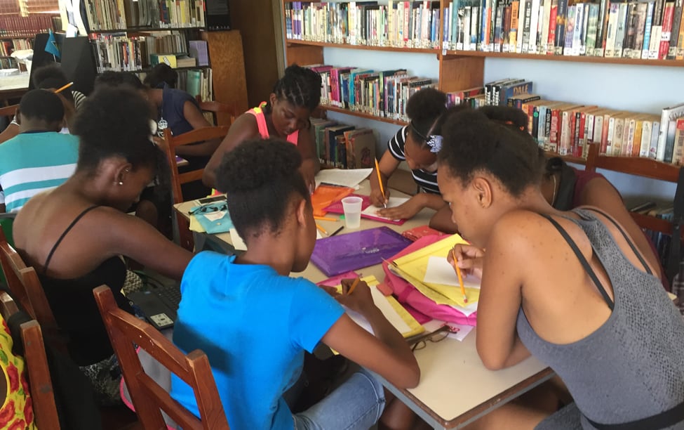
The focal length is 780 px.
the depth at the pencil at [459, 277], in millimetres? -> 1930 mm
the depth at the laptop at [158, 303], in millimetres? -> 2116 mm
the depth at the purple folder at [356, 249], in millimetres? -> 2207 mm
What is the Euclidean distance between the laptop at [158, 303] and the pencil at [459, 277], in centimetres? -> 82.1 cm
